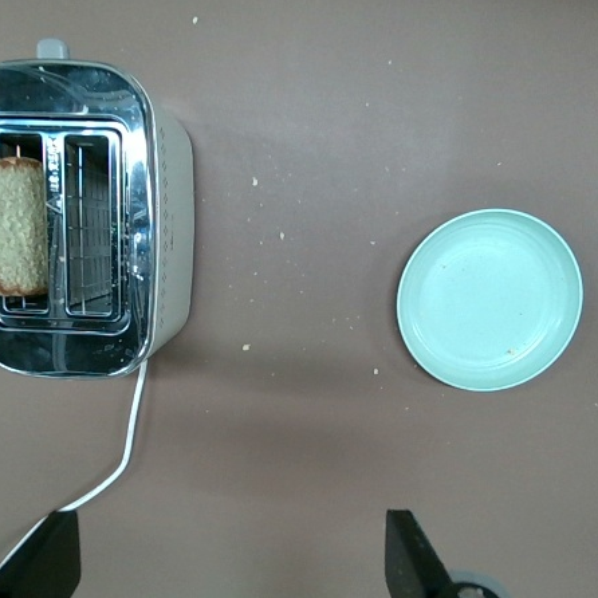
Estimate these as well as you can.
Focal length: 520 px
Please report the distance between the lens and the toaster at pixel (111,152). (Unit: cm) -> I'd say 39 cm.
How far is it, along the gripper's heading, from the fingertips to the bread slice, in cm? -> 23 cm in the pointing direction.
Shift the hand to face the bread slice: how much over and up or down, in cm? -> I'd say 18 cm left and 12 cm up.
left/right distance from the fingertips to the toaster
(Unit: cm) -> 11 cm left, more or less.
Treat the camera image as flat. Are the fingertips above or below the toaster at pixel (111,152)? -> The fingertips appear below the toaster at pixel (111,152) in the camera image.
